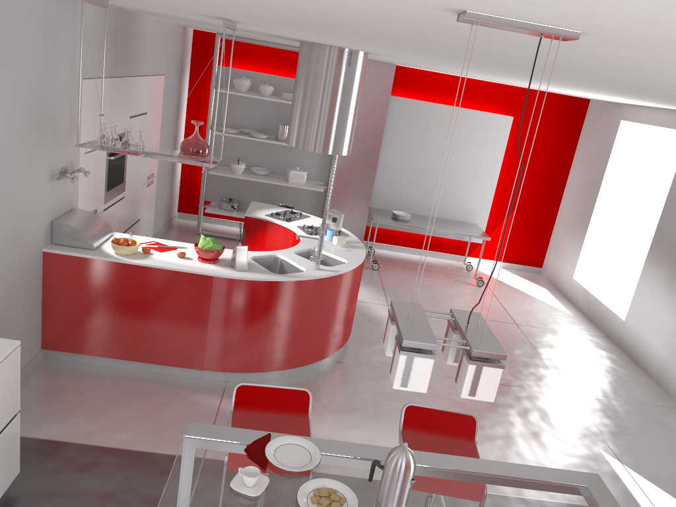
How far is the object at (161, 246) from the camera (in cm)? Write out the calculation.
Endpoints: (140, 245), (188, 248)
Physical span ≈ 37.5 cm
Span in pixels = √((188 - 140)² + (248 - 245)²) = 48 px
Focal length ≈ 590 px
Depth = focal length · physical span / span in pixels = 590 · 37.5 / 48 = 460.9 cm
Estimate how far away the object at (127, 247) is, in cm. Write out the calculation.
Endpoints: (111, 244), (139, 247)
Physical span ≈ 20.2 cm
Span in pixels = √((139 - 111)² + (247 - 244)²) = 28 px
Depth = focal length · physical span / span in pixels = 590 · 20.2 / 28 = 425.6 cm
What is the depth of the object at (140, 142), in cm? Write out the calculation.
Endpoints: (140, 131), (140, 152)
Physical span ≈ 14.5 cm
Span in pixels = 152 - 131 = 21 px
Depth = focal length · physical span / span in pixels = 590 · 14.5 / 21 = 407.4 cm
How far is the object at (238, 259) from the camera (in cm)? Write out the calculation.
Endpoints: (239, 245), (239, 271)
Physical span ≈ 19.0 cm
Span in pixels = 271 - 245 = 26 px
Depth = focal length · physical span / span in pixels = 590 · 19.0 / 26 = 431.2 cm
